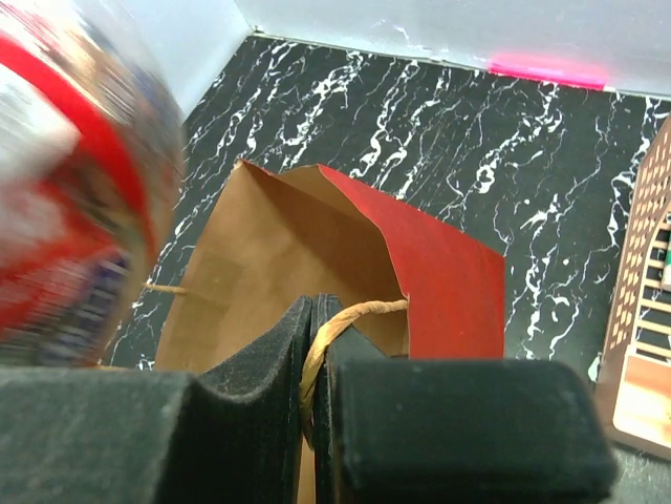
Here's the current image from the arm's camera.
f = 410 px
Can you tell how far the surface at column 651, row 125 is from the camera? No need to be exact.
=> 20 in
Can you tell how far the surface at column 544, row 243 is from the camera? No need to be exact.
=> 19 in
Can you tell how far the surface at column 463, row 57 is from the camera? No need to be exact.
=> 25 in
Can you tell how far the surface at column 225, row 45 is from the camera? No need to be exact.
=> 33 in
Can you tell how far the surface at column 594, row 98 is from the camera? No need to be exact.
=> 21 in
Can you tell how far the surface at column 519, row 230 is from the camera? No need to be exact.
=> 20 in
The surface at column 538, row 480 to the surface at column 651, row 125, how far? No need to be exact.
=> 25 in
